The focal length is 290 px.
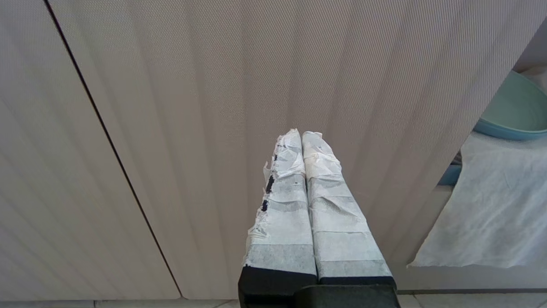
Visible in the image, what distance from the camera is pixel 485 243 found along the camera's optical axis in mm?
535

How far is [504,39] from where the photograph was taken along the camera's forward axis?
0.868 ft

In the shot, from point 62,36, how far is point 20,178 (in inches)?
9.30

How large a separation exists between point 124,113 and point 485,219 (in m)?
0.56

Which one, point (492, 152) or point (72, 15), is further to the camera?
point (492, 152)

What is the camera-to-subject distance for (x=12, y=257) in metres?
0.53

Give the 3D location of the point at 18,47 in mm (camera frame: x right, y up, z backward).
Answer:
(-225, 93, -261)

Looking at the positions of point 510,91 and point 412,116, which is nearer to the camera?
point 412,116

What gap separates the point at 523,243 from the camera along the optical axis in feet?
1.74

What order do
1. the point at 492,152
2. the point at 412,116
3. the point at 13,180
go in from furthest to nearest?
the point at 492,152 > the point at 13,180 > the point at 412,116

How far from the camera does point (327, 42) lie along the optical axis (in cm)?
26.2

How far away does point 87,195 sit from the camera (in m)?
0.40

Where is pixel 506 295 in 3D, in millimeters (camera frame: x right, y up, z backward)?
(615, -372, -750)

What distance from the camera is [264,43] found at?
10.26 inches

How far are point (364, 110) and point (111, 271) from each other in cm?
56.7

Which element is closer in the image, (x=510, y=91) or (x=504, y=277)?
(x=510, y=91)

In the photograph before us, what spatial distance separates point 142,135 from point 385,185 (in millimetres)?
318

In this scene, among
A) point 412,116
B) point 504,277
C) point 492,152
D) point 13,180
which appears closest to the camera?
point 412,116

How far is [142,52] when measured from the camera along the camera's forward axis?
264 mm

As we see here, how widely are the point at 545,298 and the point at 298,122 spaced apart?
35.96 inches

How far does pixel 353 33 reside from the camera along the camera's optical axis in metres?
0.26

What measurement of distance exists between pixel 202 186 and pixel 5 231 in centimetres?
35.8

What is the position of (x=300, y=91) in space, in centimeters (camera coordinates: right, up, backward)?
(2.7, 6.2, -29.6)
